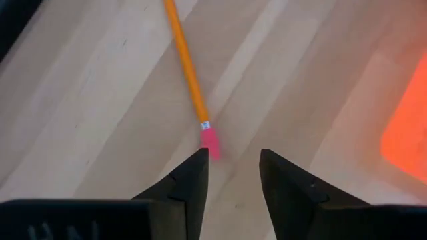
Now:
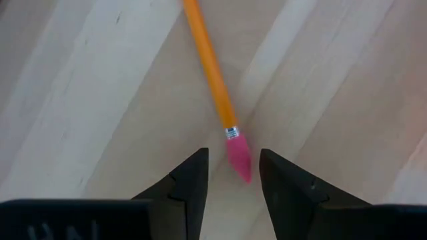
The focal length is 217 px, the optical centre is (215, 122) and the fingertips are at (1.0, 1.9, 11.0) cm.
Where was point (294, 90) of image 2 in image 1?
[250, 95]
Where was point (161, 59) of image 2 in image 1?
[155, 73]
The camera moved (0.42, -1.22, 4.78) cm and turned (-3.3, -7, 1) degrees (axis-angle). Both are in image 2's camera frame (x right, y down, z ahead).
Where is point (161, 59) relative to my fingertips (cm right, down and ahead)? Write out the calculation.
In image 1: (155, 73)
Lens distortion: small
With the camera's turn undone = (155, 73) rotated by (3.3, 7, -1) degrees = (181, 62)
Shift in x = 181 − 161 = 20 px
Pixels from centre = 181 − 215 = -34 px
Depth = (focal length × move right − pixels from centre × move ahead) ÷ shift = (217 × 0.42 − (-34) × 4.78) ÷ 20 = (91.14 − (-162.52)) ÷ 20 = 253.66 ÷ 20 = 12.7 cm
Right of the camera = (x − centre x) × depth ÷ focal length = (161 − 215) × 12.7 ÷ 217 = -3.2 cm
Down from the camera = (y − centre y) × depth ÷ focal length = (59 − 122) × 12.7 ÷ 217 = -3.7 cm
From the fingertips = (right, down, depth) − fingertips = (-3.2, -3.7, 12.7) − (1.0, 1.9, 11.0) = (-4.2, -5.6, 1.7) cm
Between the fingers? no
